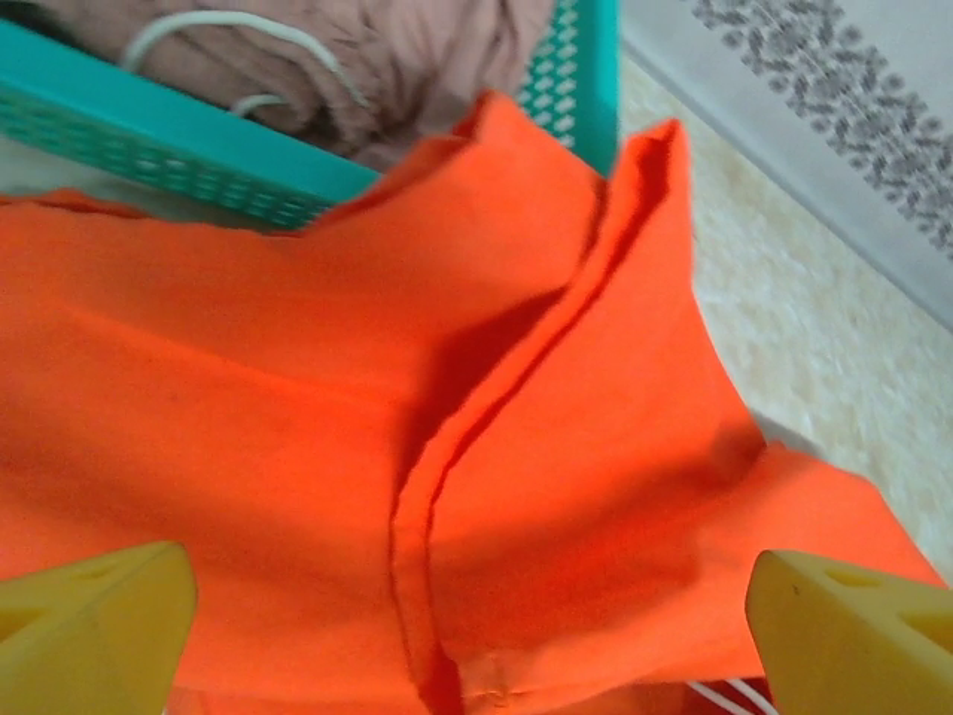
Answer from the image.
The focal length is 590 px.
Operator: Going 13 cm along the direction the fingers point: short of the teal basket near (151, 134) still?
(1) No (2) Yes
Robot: (1)
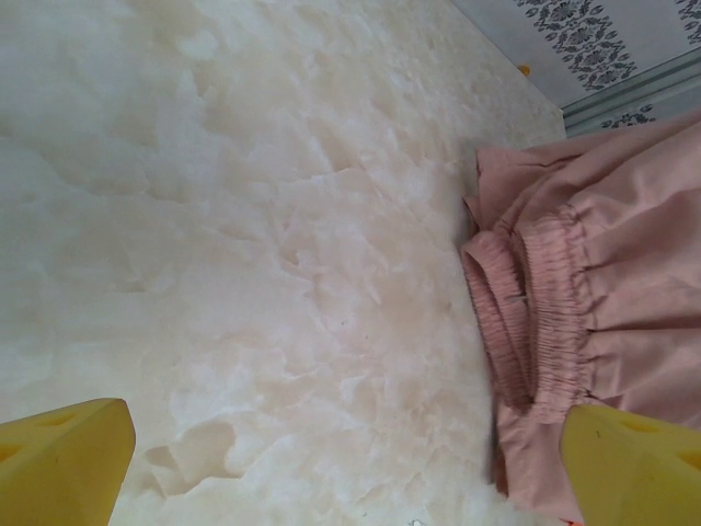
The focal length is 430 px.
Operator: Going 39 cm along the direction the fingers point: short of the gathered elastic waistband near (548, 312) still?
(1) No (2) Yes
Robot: (1)
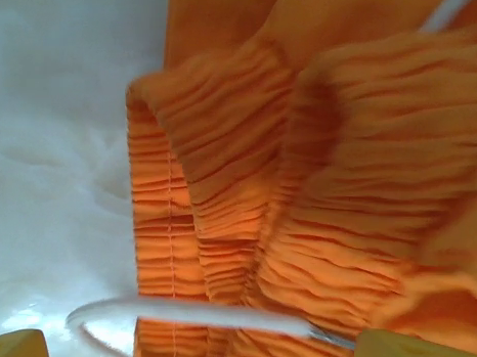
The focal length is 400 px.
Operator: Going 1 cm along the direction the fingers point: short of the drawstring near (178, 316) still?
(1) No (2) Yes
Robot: (2)
